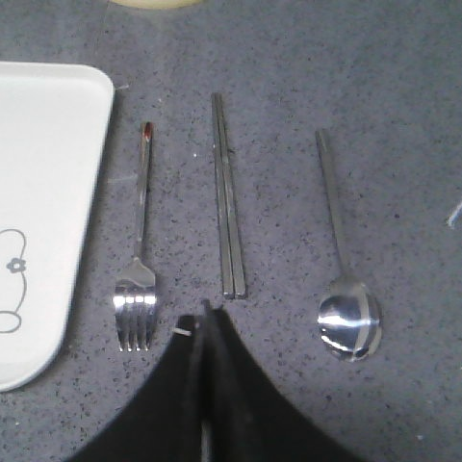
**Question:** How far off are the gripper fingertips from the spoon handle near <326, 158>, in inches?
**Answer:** 10.6 inches

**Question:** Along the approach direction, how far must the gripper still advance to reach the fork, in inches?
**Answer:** 6.1 inches

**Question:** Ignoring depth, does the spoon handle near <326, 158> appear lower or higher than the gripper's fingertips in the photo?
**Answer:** Higher

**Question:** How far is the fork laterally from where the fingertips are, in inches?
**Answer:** Left by 1.6 inches

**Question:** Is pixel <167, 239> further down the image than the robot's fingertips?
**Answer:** No

